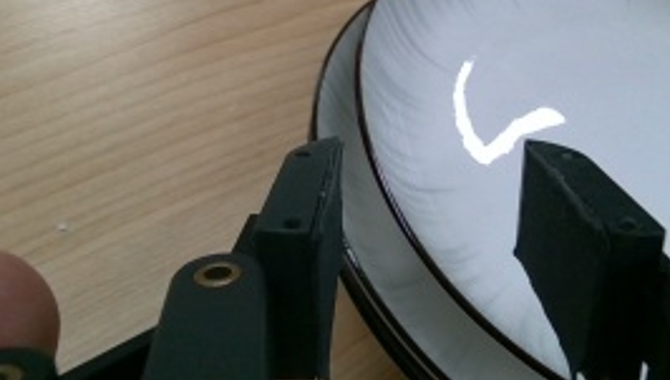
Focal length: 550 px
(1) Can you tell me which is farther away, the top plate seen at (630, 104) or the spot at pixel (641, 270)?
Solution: The top plate seen at (630, 104).
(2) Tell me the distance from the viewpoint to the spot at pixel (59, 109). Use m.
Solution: 0.185m.
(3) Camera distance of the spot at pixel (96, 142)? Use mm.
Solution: 180mm.
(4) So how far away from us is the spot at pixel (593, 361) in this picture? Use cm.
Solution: 7.3cm.
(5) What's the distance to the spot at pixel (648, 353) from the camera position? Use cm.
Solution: 7.0cm.
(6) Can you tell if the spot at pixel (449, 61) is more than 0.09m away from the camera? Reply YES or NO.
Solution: YES.
